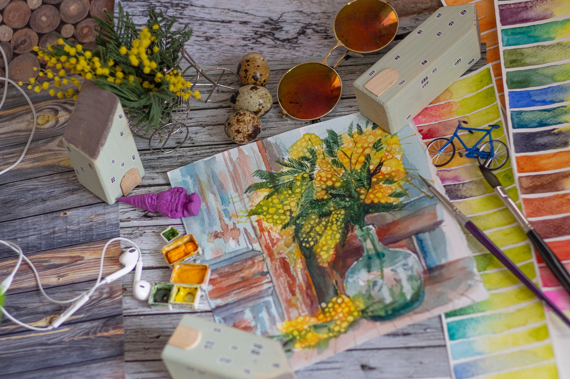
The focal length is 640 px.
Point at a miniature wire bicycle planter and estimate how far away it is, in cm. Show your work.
Pixel: (182, 105)
Edges: (149, 148), (221, 68)
Apparent size = √((221 - 149)² + (148 - 68)²) = 108 px
Real size ≈ 9.7 cm
Distance = focal length · real size / apparent size = 640 · 9.7 / 108 = 57.5 cm
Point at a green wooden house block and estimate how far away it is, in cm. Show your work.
Pixel: (419, 67)
Edges: (364, 115), (476, 14)
Apparent size = √((476 - 364)² + (115 - 14)²) = 151 px
Real size ≈ 12.8 cm
Distance = focal length · real size / apparent size = 640 · 12.8 / 151 = 54.3 cm
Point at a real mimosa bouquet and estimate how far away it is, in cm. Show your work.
Pixel: (123, 65)
Edges: (20, 82), (179, 67)
Apparent size = √((179 - 20)² + (82 - 67)²) = 160 px
Real size ≈ 13.0 cm
Distance = focal length · real size / apparent size = 640 · 13.0 / 160 = 52.0 cm
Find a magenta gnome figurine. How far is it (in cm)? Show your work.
Pixel: (167, 202)
Edges: (118, 199), (201, 204)
Apparent size = √((201 - 118)² + (204 - 199)²) = 83 px
Real size ≈ 7.0 cm
Distance = focal length · real size / apparent size = 640 · 7.0 / 83 = 54.0 cm
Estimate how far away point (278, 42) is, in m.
0.609
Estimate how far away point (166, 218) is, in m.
0.542
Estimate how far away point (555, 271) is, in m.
0.475
